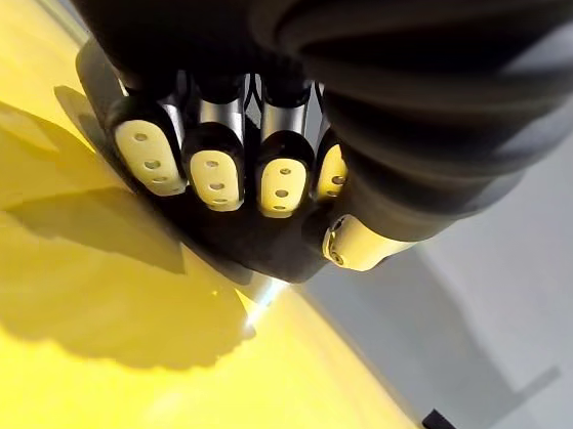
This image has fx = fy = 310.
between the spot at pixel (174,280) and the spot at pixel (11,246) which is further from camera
the spot at pixel (174,280)
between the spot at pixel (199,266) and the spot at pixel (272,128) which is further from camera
the spot at pixel (199,266)
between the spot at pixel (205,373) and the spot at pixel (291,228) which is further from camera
the spot at pixel (291,228)
